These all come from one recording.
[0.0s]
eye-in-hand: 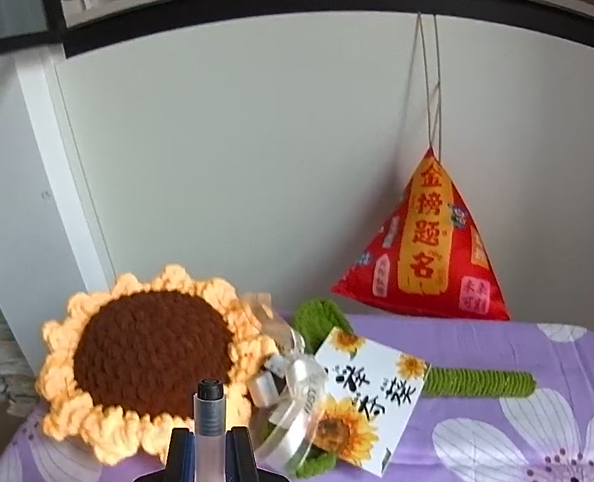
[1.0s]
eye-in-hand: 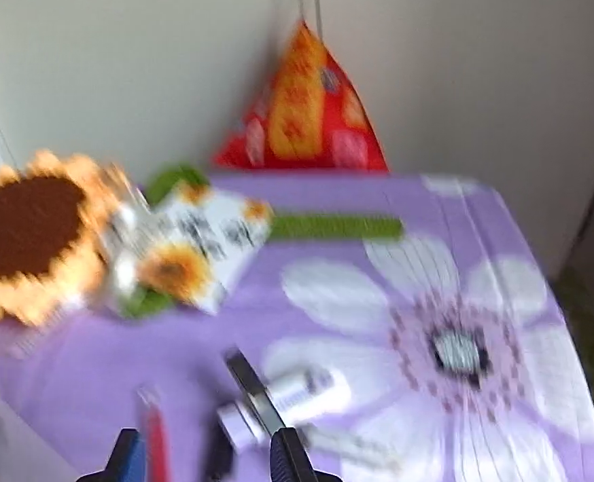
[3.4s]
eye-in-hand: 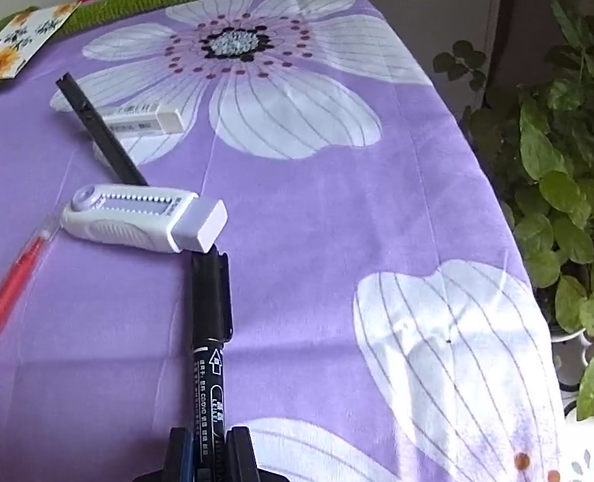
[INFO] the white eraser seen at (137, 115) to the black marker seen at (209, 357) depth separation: 74 mm
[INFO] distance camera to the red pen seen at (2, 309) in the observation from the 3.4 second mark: 150 mm
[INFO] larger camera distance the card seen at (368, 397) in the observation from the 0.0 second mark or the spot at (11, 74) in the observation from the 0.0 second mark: the spot at (11, 74) in the observation from the 0.0 second mark
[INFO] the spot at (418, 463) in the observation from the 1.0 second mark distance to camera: 210 mm
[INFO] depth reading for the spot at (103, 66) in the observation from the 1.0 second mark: 526 mm
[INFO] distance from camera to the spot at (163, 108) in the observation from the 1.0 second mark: 582 mm
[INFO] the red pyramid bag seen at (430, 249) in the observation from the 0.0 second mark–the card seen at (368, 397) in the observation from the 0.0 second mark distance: 221 mm
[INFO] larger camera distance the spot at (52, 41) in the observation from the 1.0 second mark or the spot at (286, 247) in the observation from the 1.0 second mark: the spot at (52, 41) in the observation from the 1.0 second mark
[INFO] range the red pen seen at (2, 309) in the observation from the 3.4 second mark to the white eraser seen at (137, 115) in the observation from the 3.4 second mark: 119 mm
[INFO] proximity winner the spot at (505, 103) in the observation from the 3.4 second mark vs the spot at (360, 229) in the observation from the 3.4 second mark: the spot at (360, 229) in the observation from the 3.4 second mark
